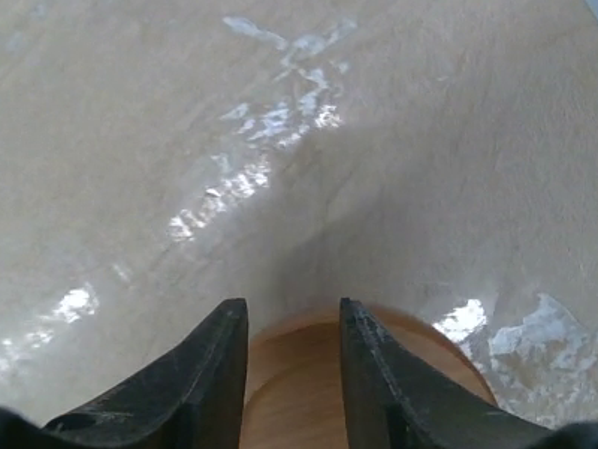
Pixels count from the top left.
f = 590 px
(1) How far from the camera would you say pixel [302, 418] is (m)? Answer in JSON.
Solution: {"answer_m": 0.165}
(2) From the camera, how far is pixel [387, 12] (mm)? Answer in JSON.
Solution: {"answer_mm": 158}
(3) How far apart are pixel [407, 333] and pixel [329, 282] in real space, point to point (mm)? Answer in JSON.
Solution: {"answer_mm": 26}
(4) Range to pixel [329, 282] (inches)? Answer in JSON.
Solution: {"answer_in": 6.5}
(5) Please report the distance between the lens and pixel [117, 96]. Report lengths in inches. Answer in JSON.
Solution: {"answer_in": 6.4}
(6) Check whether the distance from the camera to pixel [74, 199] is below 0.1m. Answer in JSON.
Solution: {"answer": false}
